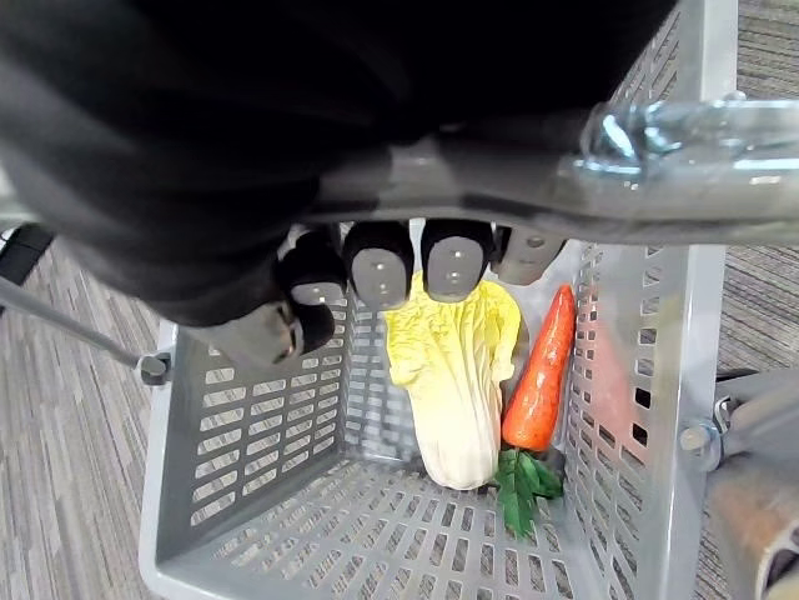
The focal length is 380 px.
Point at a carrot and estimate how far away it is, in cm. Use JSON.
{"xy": [528, 428], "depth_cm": 30.9}
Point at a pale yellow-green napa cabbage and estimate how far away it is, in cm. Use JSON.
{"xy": [451, 350], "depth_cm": 31.0}
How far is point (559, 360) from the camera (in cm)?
31.5
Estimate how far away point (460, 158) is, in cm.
6.1
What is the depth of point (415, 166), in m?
0.062
